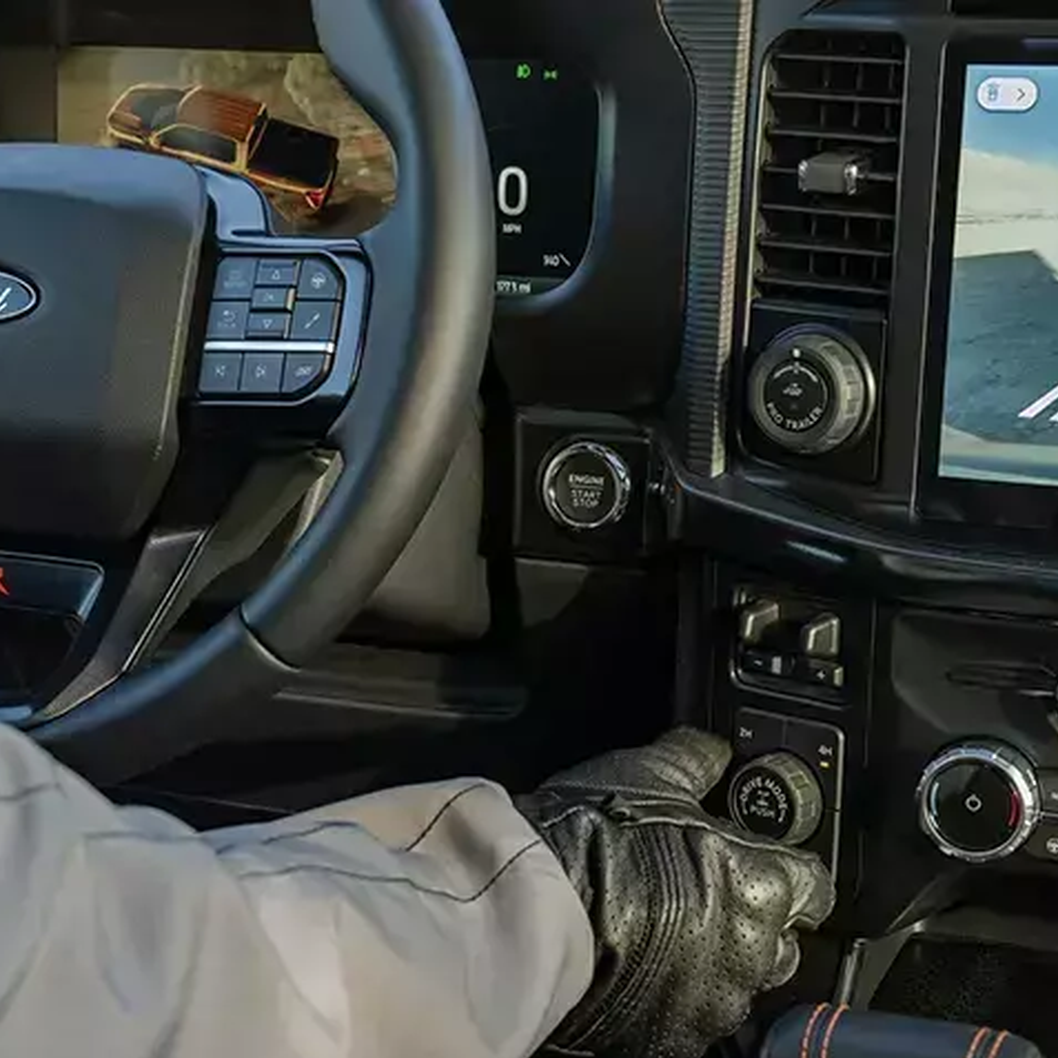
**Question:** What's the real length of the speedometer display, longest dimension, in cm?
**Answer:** 28

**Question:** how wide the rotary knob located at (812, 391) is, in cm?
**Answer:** 6

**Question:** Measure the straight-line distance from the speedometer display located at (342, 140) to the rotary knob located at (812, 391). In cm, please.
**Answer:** 34

